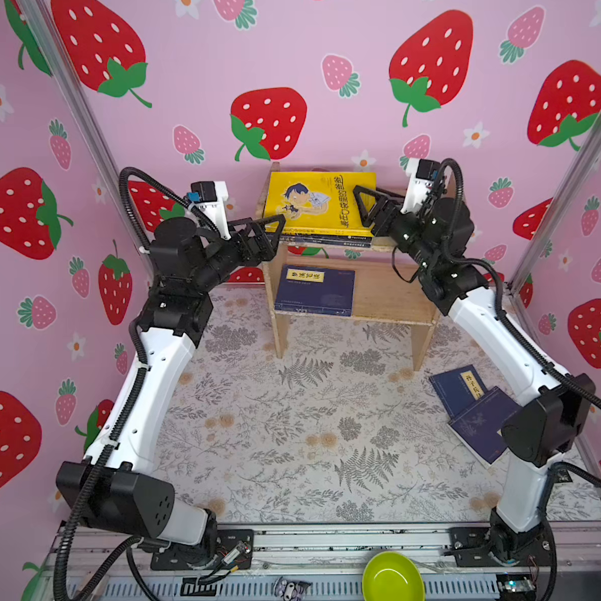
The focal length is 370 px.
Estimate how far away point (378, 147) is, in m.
0.936
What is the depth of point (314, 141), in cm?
92.0
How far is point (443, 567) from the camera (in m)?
0.735
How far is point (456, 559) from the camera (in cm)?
74.0
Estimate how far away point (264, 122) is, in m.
0.888
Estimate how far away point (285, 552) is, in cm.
76.9
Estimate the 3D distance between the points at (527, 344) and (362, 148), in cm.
65.5
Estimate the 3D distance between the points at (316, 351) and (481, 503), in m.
0.547
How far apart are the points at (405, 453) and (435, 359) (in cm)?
29.8
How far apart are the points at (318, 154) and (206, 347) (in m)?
0.623
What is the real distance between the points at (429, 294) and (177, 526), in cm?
53.6
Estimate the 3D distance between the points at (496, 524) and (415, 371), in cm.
42.9
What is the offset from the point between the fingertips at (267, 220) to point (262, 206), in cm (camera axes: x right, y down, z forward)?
-1.5, -3.6, 3.6
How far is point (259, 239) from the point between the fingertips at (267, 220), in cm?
10.1
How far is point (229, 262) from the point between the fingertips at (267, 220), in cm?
12.9
